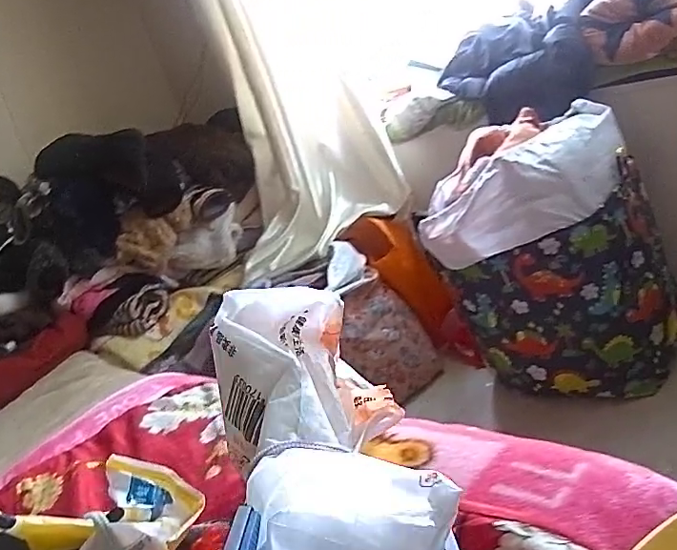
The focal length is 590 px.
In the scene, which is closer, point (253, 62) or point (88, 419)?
point (88, 419)

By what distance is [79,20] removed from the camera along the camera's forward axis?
251.8 cm

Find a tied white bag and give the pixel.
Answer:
(336, 518)

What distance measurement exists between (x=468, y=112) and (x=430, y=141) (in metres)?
0.178

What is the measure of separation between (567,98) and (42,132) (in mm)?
2174

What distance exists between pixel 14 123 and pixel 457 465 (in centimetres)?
259.8

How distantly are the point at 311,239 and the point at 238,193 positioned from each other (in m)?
0.331

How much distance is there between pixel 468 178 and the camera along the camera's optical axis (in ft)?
4.083

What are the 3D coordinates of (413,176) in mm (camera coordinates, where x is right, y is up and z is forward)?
(241, 324, 1887)

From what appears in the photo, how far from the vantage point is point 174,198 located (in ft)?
6.068

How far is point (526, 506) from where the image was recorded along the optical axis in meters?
0.345

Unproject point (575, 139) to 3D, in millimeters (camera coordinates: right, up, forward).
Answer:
(488, 299, 1138)

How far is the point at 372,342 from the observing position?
5.176 feet

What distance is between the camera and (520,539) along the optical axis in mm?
311

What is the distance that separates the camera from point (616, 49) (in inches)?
49.76

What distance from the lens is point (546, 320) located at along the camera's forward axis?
120.3 centimetres

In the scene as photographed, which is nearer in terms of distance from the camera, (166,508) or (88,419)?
(166,508)

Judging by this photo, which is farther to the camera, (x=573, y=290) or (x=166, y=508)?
(x=573, y=290)
